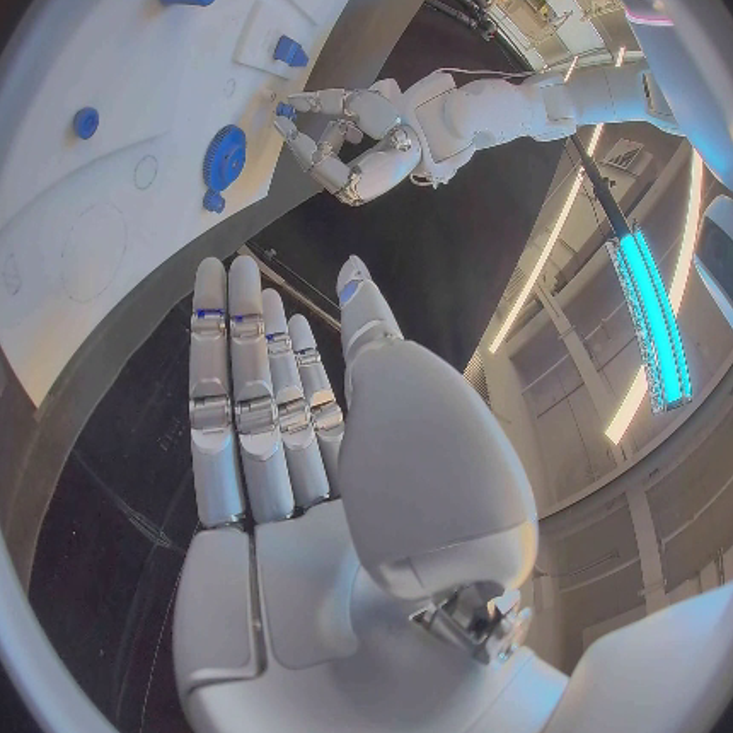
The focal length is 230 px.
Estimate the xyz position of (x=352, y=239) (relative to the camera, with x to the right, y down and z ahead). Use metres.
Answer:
(-0.064, -0.435, 0.929)

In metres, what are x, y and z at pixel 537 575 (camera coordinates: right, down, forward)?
(1.262, 1.266, 1.161)

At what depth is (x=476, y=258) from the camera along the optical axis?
102.5 cm

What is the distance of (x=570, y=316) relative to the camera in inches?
83.84

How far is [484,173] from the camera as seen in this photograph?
2.871 feet

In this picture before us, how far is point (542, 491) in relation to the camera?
165.2cm

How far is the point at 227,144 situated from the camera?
169 mm

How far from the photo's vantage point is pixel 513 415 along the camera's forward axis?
6.368 feet

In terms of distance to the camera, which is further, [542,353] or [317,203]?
[542,353]

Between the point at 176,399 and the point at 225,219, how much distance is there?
1.938ft

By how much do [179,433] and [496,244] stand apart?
1497 millimetres

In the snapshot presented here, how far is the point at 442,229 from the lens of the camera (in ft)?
3.144

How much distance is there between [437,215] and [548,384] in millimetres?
2409

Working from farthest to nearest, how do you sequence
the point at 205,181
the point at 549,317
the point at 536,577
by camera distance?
the point at 549,317 > the point at 536,577 > the point at 205,181

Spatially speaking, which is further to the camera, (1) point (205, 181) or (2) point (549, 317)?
(2) point (549, 317)

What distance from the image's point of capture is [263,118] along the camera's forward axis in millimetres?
208

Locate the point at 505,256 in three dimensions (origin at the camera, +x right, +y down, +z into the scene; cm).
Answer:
(73.9, -46.9, 104.0)

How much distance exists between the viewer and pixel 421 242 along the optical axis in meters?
0.973

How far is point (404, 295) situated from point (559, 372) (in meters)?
2.382

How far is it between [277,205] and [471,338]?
3.563ft

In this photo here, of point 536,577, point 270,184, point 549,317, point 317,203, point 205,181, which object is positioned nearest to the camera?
point 205,181

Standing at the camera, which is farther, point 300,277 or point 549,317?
point 549,317

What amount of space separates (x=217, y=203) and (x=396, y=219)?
857 millimetres
